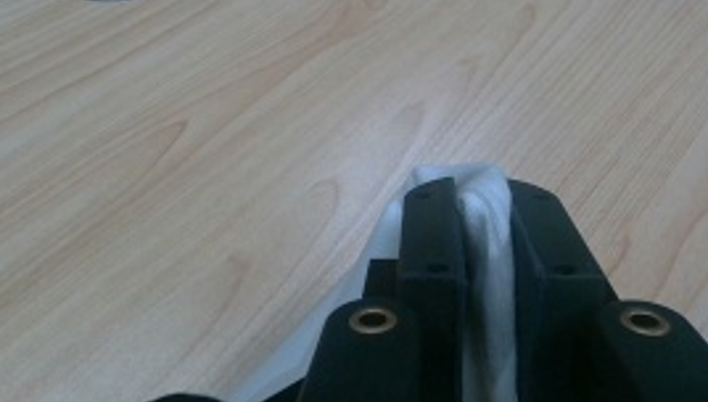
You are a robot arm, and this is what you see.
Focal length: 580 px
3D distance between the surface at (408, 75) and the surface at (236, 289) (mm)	112
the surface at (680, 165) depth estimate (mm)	206
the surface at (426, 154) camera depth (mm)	214
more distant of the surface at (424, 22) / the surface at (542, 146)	surface at (424, 22)
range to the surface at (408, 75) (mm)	238
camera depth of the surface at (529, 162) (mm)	210
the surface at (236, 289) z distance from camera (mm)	188
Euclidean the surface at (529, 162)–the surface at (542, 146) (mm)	10
